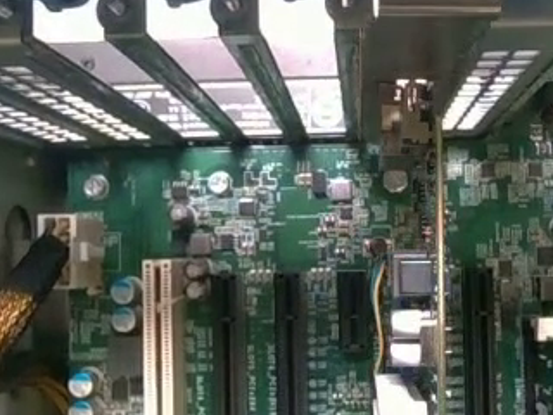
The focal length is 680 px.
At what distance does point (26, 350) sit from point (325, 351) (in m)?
0.093

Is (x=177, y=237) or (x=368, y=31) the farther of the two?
(x=177, y=237)

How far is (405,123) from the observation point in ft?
0.607

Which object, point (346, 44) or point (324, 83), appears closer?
point (346, 44)

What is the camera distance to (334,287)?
0.735ft

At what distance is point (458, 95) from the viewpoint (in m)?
0.166

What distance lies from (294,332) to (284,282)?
1.7 cm

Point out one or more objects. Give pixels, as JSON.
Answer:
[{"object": "gpu", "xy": [417, 308]}]

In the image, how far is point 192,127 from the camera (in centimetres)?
20.9

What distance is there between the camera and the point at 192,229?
9.11 inches

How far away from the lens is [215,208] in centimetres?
23.1

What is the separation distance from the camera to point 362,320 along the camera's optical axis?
0.220 metres

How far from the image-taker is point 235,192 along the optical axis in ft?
0.758

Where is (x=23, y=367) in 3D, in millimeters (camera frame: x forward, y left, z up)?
(212, 76, -48)

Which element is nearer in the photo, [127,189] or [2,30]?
[2,30]

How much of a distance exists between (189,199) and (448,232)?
87mm

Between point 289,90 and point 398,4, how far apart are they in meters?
0.056

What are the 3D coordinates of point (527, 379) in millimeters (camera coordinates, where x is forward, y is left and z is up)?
(213, -82, -56)
